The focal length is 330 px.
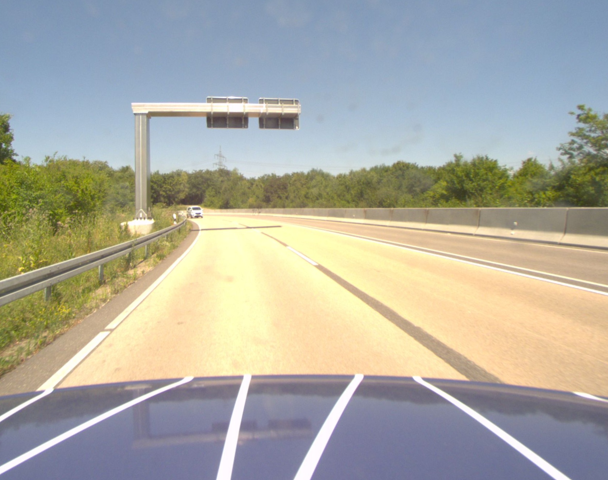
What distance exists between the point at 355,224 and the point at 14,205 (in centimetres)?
2138

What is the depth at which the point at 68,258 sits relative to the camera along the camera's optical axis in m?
8.11

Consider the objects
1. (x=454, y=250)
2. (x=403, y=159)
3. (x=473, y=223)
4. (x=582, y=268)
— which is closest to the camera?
(x=582, y=268)

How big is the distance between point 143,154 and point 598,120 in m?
24.0

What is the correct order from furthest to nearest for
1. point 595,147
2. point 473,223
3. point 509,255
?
point 595,147
point 473,223
point 509,255

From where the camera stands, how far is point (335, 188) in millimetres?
74869

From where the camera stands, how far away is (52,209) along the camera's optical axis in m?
15.8

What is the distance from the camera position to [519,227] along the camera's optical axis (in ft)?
43.9

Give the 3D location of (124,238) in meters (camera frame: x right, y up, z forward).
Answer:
(-7.94, 0.05, 13.47)

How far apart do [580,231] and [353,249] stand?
6486mm

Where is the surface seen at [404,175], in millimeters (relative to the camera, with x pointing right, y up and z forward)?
(17439, 11908, 63337)

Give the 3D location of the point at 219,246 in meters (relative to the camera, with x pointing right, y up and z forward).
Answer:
(-3.77, -0.29, 14.00)

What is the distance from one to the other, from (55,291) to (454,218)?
637 inches

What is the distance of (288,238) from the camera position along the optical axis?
55.0ft

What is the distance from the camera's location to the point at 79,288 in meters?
5.61

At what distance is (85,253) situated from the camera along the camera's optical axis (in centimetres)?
991

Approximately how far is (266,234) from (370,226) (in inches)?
297

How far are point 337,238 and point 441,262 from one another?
23.0ft

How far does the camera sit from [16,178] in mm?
14602

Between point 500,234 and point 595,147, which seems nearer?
point 500,234

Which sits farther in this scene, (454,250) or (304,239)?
(304,239)

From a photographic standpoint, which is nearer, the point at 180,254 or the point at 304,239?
the point at 180,254

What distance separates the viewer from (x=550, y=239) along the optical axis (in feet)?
40.1
